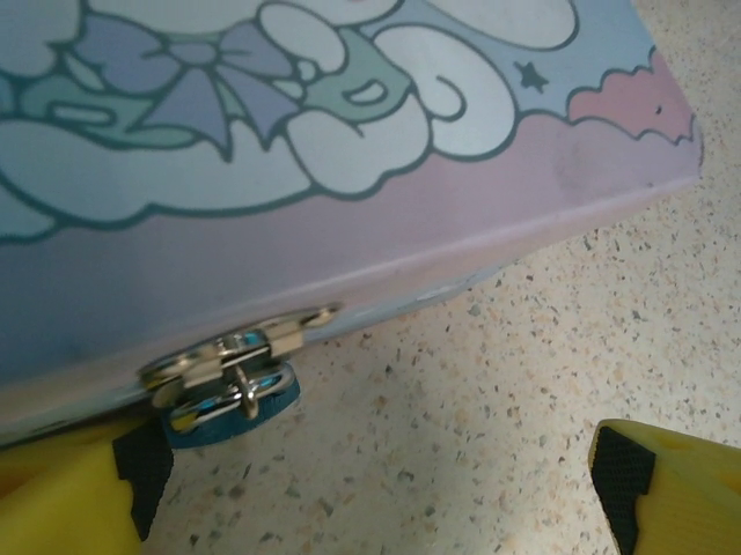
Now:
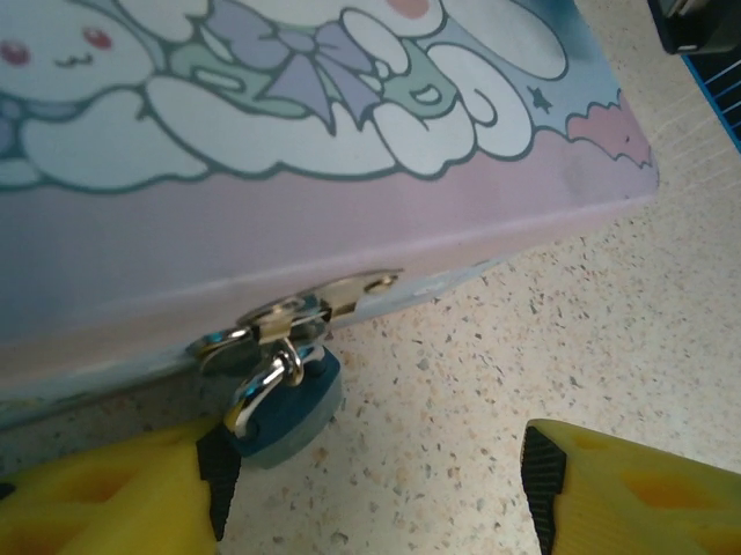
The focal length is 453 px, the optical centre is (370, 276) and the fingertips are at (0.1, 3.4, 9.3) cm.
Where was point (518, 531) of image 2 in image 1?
[583, 464]
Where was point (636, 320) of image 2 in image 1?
[706, 246]
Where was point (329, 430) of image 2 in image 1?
[386, 379]
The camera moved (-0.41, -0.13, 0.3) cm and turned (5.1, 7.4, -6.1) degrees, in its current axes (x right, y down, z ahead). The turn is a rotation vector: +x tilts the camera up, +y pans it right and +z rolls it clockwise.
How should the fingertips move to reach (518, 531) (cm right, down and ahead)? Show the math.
In image 1: (583, 464)
Lens distortion: small
With the camera's turn undone = (583, 464) rotated by (-5.1, -7.4, 6.1) degrees = (500, 521)
Parallax in x = 500 - 518 = -18 px
Pixels from centre = 500 - 370 = 130 px
Depth = (focal length * move right - pixels from centre * move ahead) / parallax = (453 * (-0.41) - 130 * 0.3) / (-18) = (-185.73 - 39) / (-18) = -224.73 / (-18) = 12.5 cm
Right of the camera = (x - centre x) * depth / focal length = (518 - 370) * 12.5 / 453 = 4.1 cm
Down from the camera = (y - centre y) * depth / focal length = (531 - 276) * 12.5 / 453 = 7.0 cm
From the fingertips = (right, down, depth) - fingertips = (4.1, 7.0, 12.5) - (0.1, 3.4, 9.3) = (4.0, 3.6, 3.2) cm
Between the fingers? no
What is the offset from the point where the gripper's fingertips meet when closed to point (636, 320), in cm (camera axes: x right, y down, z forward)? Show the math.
In image 1: (706, 246)
Lens distortion: small, but the parallax is too slight for a reliable depth
Depth: about 21.3 cm
Right of the camera: about 12.7 cm
Down from the camera: about 2.1 cm
From the fingertips = (right, down, depth) - fingertips = (12.7, 2.1, 21.3) - (0.1, 3.4, 9.3) = (12.6, -1.3, 12.0) cm
Between the fingers? no
